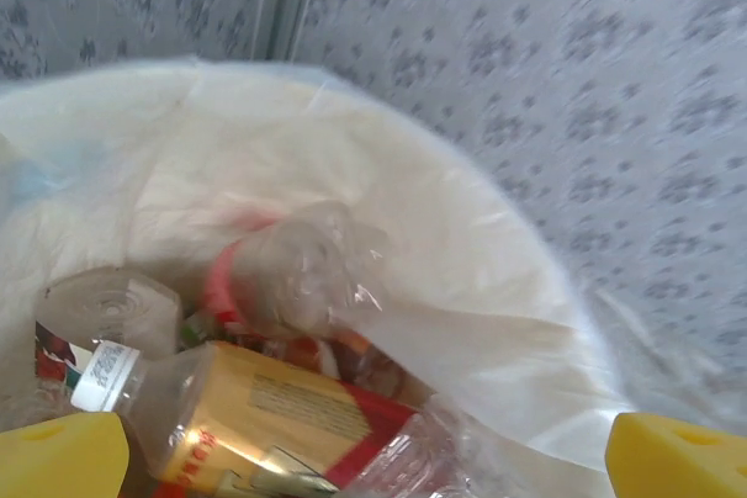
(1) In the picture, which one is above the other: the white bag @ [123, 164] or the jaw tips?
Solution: In the picture, the white bag @ [123, 164] is above the jaw tips.
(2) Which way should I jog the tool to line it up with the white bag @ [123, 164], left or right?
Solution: Left for the white bag @ [123, 164].
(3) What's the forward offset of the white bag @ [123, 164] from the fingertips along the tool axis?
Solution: About 0.133 m along the axis.
